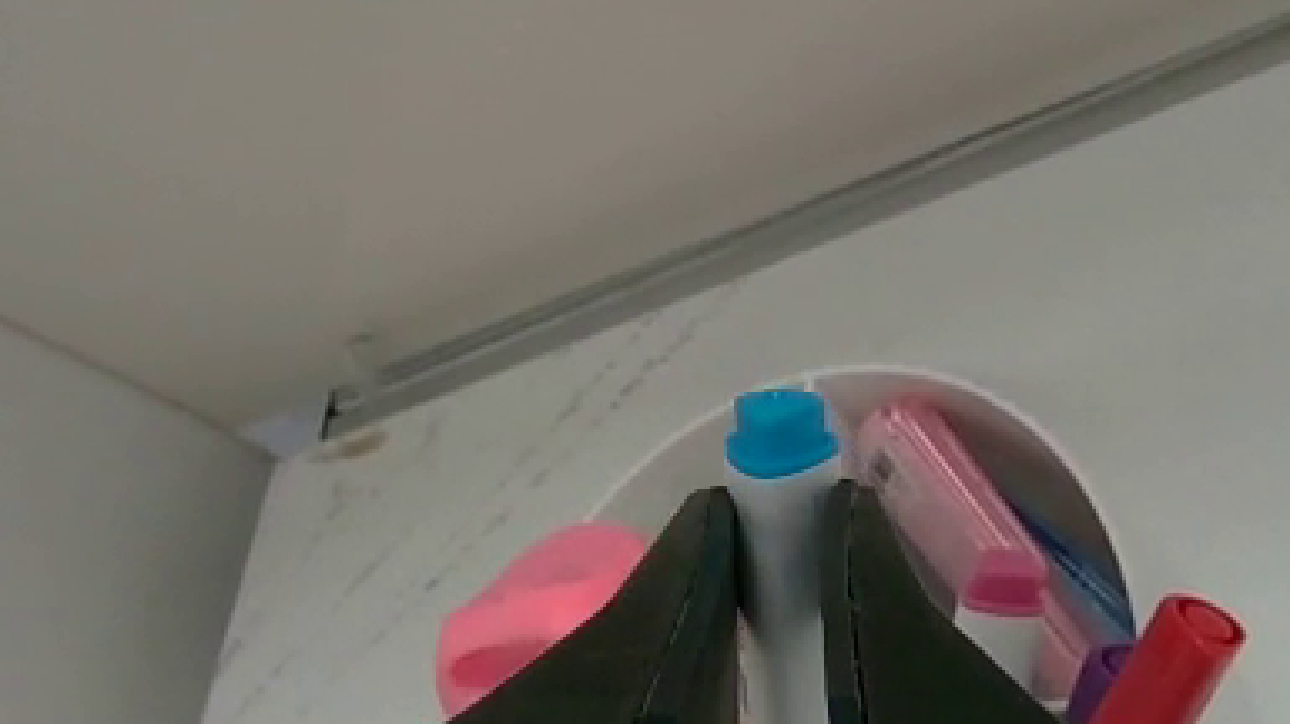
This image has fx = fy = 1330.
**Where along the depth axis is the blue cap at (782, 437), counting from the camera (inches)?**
5.5 in

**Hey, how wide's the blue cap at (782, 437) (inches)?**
0.4 in

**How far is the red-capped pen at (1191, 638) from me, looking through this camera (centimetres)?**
17.4 cm

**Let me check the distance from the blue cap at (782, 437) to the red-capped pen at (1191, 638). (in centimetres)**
6.9 cm

